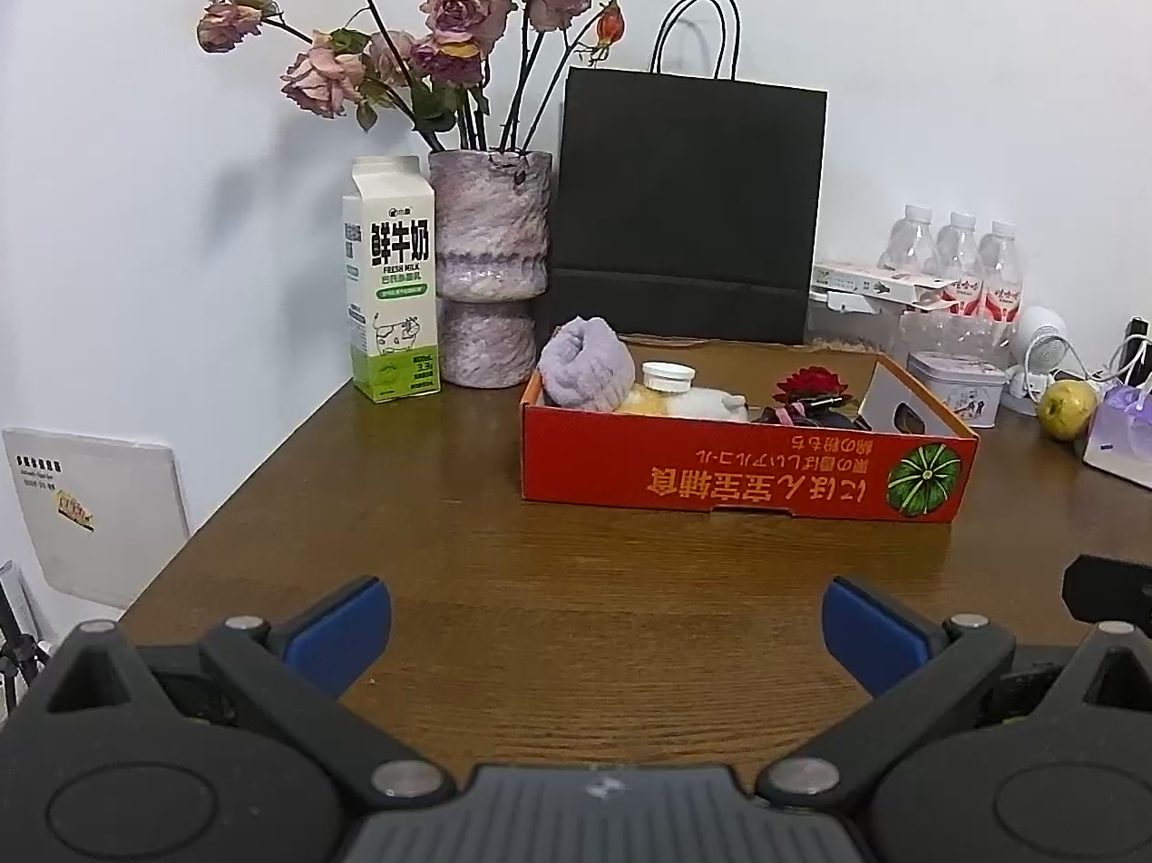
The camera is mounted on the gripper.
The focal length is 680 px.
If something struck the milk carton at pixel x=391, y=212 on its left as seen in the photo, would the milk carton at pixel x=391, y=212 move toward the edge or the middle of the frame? the middle
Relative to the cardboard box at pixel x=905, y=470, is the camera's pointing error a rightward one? no
